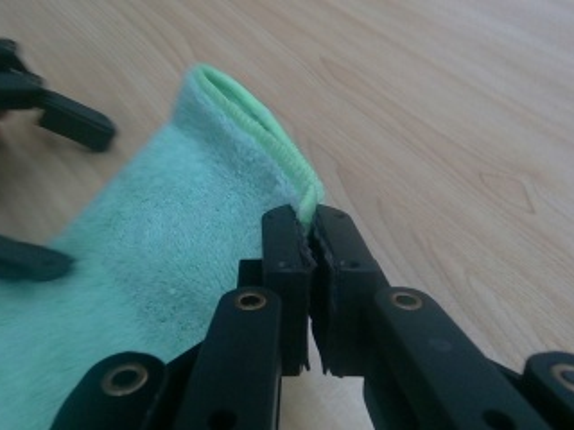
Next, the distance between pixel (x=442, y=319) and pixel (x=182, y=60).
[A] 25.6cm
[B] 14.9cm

[A]

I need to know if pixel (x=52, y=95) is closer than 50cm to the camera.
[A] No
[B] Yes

[B]

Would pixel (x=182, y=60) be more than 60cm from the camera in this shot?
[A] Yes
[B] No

[B]

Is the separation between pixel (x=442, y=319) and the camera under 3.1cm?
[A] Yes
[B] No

[B]

